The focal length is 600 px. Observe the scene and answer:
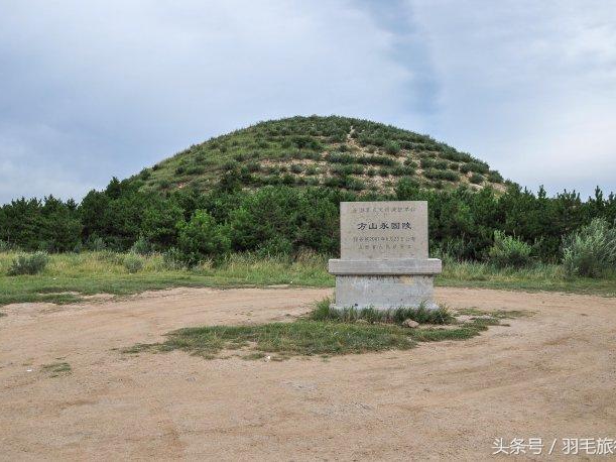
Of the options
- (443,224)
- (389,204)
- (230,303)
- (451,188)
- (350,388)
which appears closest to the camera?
(350,388)

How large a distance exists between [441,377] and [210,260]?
13.0m

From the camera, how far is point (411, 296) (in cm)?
942

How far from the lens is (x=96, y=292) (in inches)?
516

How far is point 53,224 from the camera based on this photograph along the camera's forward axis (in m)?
22.5

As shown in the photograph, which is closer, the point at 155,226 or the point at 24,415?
the point at 24,415

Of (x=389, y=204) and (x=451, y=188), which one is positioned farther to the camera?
(x=451, y=188)

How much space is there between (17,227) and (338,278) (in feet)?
63.8

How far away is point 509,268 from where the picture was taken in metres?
17.7

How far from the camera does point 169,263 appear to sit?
1832cm

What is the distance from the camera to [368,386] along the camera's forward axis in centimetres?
585

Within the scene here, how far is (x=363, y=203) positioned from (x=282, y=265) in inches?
350

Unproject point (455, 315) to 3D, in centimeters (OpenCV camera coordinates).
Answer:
(248, 142, 1025)

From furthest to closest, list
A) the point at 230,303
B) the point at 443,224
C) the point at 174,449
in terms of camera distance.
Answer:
1. the point at 443,224
2. the point at 230,303
3. the point at 174,449

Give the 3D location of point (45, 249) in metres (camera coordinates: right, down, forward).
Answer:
(-9.68, 0.69, 22.13)

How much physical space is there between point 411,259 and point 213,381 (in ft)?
14.5

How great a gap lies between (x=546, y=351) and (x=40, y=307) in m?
8.76

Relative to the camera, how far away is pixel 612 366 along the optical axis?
6777mm

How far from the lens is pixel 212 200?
1061 inches

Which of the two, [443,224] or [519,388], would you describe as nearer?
[519,388]

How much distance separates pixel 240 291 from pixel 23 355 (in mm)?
6678

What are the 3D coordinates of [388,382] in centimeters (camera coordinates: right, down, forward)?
(80, 150, 602)

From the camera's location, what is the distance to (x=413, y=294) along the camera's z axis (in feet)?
30.9
